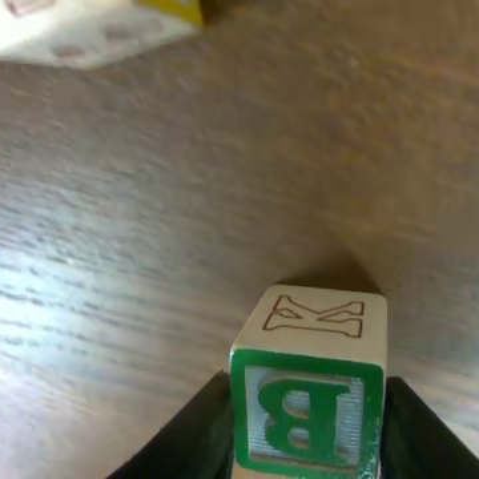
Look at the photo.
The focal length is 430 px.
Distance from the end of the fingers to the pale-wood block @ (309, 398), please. About 1.6 centimetres.
